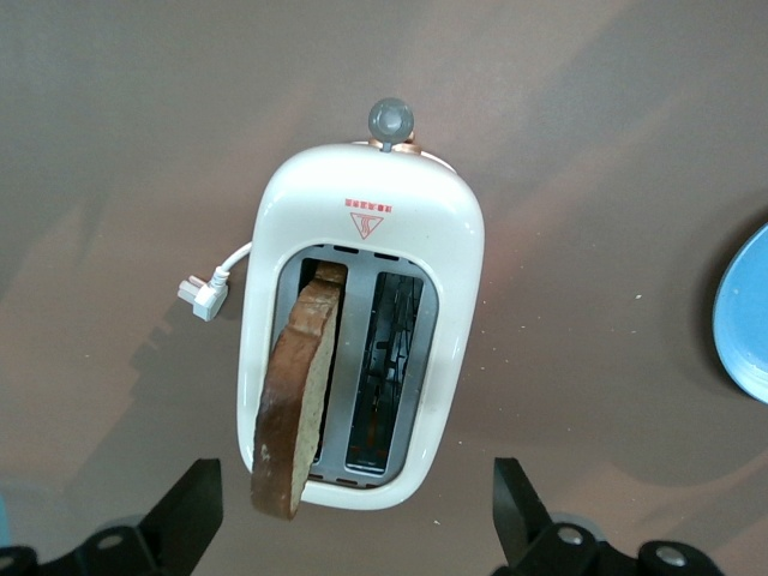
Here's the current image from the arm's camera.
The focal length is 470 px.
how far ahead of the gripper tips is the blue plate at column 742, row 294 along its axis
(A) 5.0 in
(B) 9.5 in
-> (B) 9.5 in
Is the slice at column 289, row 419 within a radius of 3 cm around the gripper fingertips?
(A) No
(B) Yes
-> (A) No
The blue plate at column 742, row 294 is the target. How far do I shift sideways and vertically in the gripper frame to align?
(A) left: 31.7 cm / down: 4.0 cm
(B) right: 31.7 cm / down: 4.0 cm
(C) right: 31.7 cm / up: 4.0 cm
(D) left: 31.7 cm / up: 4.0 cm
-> (C) right: 31.7 cm / up: 4.0 cm
